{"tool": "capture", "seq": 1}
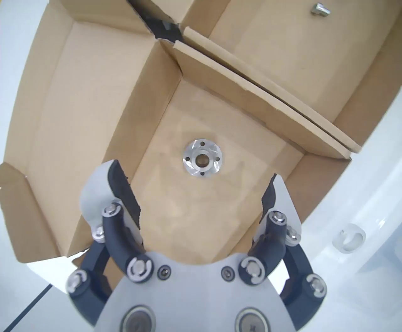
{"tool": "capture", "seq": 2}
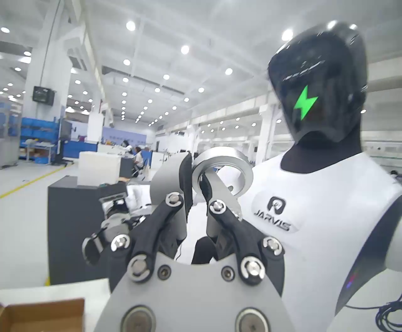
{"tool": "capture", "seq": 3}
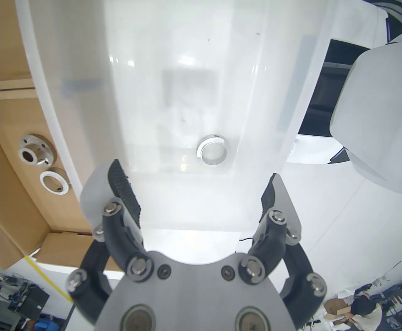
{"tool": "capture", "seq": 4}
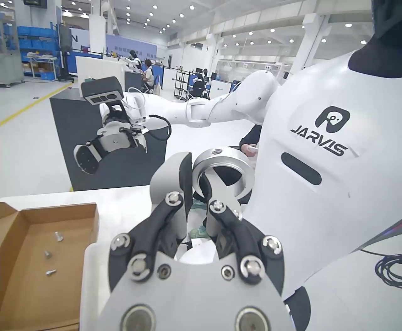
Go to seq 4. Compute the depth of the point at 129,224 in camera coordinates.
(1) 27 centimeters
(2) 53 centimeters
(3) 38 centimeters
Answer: (2)
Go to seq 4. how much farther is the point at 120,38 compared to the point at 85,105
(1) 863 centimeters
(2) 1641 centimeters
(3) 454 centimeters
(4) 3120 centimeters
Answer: (3)
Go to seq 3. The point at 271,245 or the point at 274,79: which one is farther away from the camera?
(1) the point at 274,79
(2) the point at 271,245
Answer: (1)
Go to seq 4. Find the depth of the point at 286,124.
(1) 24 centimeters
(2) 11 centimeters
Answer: (1)
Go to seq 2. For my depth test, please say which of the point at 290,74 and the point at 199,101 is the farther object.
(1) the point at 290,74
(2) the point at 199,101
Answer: (2)
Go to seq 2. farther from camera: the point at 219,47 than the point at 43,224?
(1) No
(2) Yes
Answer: (2)
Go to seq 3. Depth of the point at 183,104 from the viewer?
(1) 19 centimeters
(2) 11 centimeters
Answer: (1)
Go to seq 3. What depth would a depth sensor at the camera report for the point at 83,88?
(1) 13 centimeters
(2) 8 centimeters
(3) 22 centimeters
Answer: (1)
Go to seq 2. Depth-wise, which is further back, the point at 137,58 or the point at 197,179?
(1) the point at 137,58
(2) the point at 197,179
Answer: (1)
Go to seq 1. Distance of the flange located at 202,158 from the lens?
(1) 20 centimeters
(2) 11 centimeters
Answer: (1)
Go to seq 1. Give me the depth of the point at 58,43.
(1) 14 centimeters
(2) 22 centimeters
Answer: (2)
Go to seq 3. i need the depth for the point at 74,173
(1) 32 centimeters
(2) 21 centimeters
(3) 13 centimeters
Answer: (3)
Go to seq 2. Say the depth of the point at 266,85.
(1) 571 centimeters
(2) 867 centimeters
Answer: (1)
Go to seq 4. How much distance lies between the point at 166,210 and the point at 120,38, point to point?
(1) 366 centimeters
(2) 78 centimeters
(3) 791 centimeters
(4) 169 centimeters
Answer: (3)
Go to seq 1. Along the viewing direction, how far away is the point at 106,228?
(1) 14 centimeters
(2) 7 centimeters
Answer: (2)
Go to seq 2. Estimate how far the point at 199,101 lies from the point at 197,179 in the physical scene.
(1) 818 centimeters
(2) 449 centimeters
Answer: (1)
